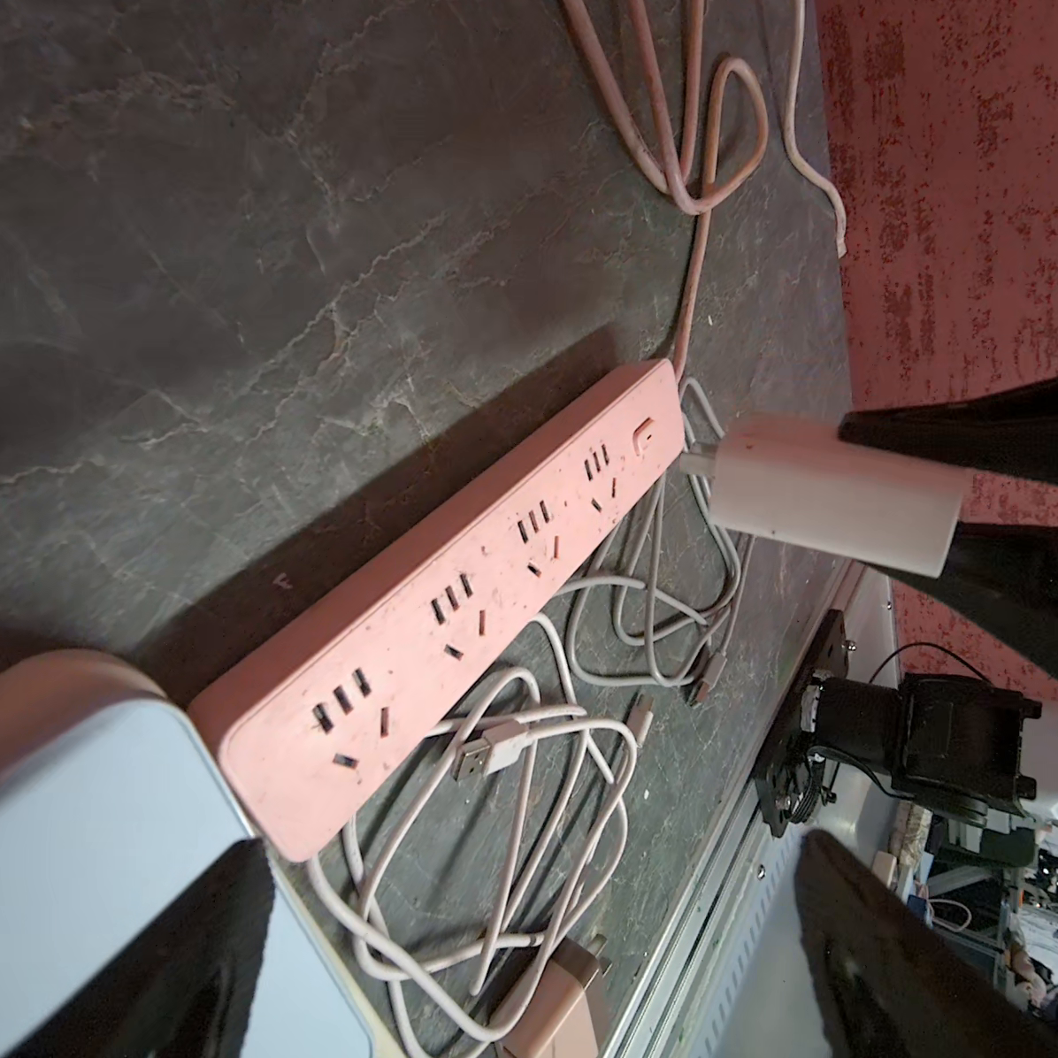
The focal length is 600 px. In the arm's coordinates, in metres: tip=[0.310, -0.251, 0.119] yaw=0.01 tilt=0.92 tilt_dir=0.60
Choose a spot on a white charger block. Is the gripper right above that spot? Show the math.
White charger block: pixel (830, 495)
Spot straight below the gripper: (299, 741)
Offset right in the image ≈ 0.098 m
Offset up in the image ≈ 0.057 m
Image right, in the arm's axes = (cos(yaw), sin(yaw)) = (cos(0.01), sin(0.01)) = (1.000, 0.010)
Image up, in the arm's axes = (-sin(yaw), cos(yaw)) = (-0.010, 1.000)
Move = offset right × image right + offset up × image up = 0.098 × (1.000, 0.010) + 0.057 × (-0.010, 1.000) = (0.097, 0.058) m
Goal = tip + move = (0.310, -0.251) + (0.097, 0.058) = (0.407, -0.193) m
Distance to move = √(0.097² + 0.058²) = 0.113 m
Lined up (within 0.02 m)? 0.113 ≥ 0.02, so no
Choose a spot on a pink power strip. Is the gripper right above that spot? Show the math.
Pink power strip: pixel (317, 716)
Spot straight below the gripper: (299, 741)
Offset right in the image ≈ 0.005 m
Offset up in the image ≈ 0.005 m
Image right, in the arm's axes = (cos(yaw), sin(yaw)) = (cos(0.01), sin(0.01)) = (1.000, 0.010)
Image up, in the arm's axes = (-sin(yaw), cos(yaw)) = (-0.010, 1.000)
Move = offset right × image right + offset up × image up = 0.005 × (1.000, 0.010) + 0.005 × (-0.010, 1.000) = (0.005, 0.005) m
Goal = tip + move = (0.310, -0.251) + (0.005, 0.005) = (0.315, -0.246) m
Distance to move = √(0.005² + 0.005²) = 0.007 m
Lined up (within 0.02 m)? 0.007 < 0.02, so yes
